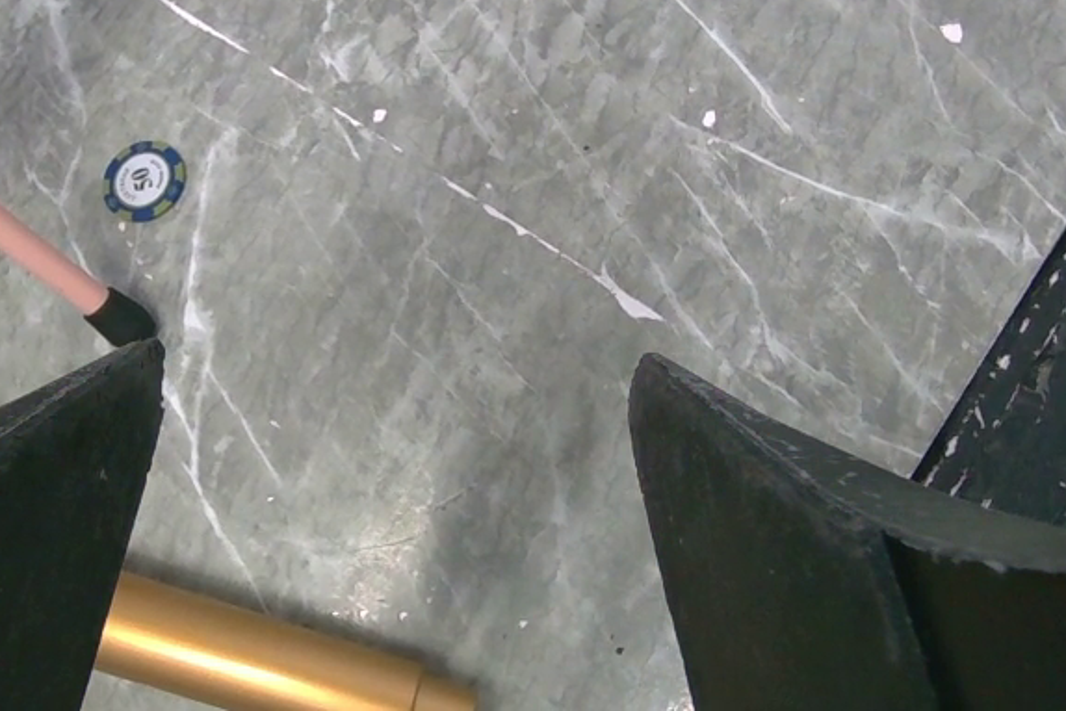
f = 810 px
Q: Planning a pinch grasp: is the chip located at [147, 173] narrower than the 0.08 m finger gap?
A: Yes.
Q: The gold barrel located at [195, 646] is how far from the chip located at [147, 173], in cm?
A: I get 21 cm.
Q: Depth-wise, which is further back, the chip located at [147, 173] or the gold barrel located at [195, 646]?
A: The chip, it's more distant.
